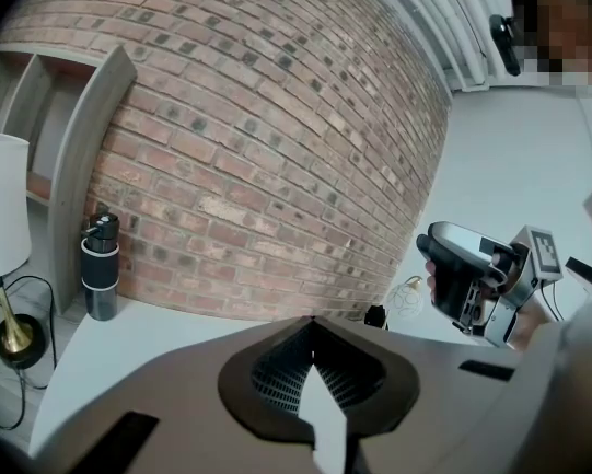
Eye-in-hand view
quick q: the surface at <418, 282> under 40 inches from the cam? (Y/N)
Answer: Y
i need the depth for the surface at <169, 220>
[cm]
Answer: The depth is 37.6 centimetres.
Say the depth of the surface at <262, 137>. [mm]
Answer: It's about 411 millimetres away.
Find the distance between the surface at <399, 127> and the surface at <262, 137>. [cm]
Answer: Roughly 65.6 centimetres in a straight line.
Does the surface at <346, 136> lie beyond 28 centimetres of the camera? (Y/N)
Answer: Y
